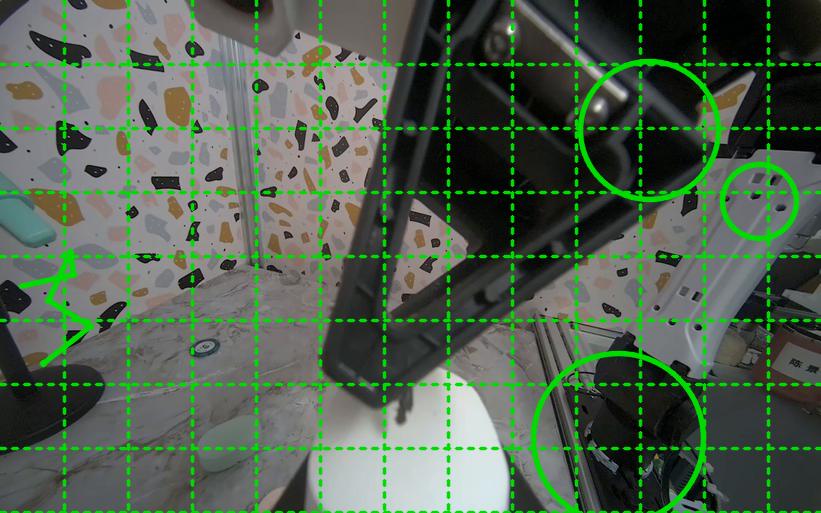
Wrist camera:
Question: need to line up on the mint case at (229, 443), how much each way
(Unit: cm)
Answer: left 18.2 cm, down 19.8 cm

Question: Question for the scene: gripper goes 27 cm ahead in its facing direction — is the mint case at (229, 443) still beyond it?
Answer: no

